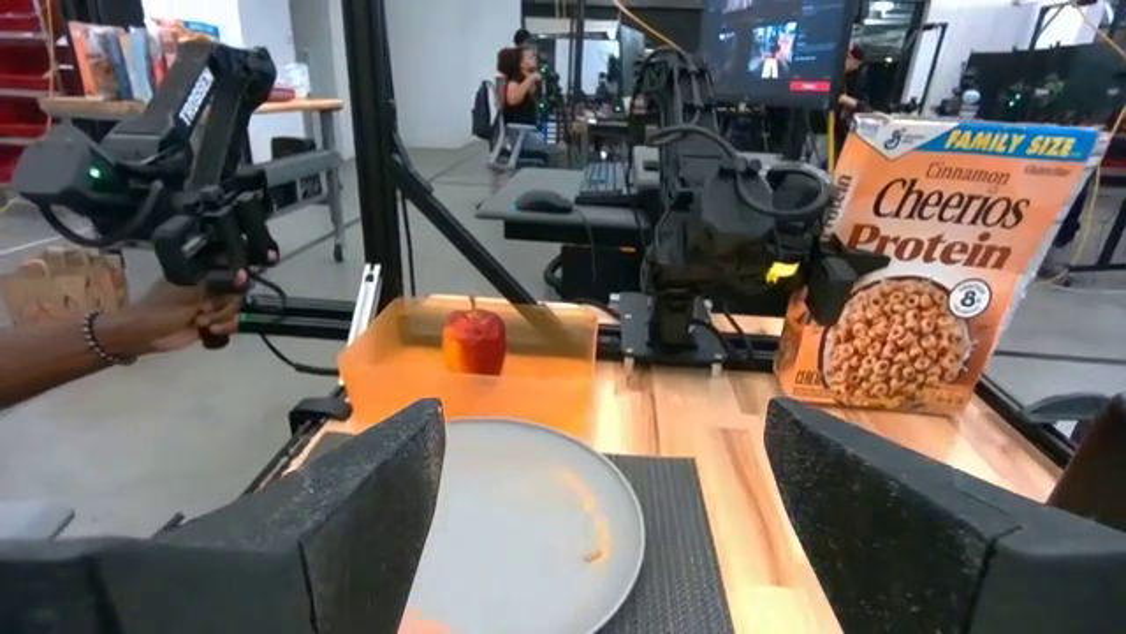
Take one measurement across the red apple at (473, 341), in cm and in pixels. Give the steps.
True size ~ 6.7 cm
Edges: (442, 341), (505, 341)
Size in the image = 505 - 442 = 63 px
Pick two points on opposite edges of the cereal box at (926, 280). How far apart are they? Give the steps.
True size ~ 30.3 cm
Edges: (883, 408), (980, 122)
Size in the image = sqrt((980 - 883)**2 + (408 - 122)**2) = 302 px
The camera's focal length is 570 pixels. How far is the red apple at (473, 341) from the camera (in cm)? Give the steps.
Depth = focal length * true size / size in the image = 570 * 6.7 / 63 = 60.6 cm
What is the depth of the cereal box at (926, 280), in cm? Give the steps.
Depth = focal length * true size / size in the image = 570 * 30.3 / 302 = 57.2 cm
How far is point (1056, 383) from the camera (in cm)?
240.1
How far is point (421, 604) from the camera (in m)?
0.37
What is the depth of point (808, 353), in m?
0.61
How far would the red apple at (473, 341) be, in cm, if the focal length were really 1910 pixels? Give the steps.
Depth = focal length * true size / size in the image = 1910 * 6.7 / 63 = 203.1 cm
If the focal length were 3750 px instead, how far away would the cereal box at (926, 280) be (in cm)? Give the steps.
Depth = focal length * true size / size in the image = 3750 * 30.3 / 302 = 376.2 cm
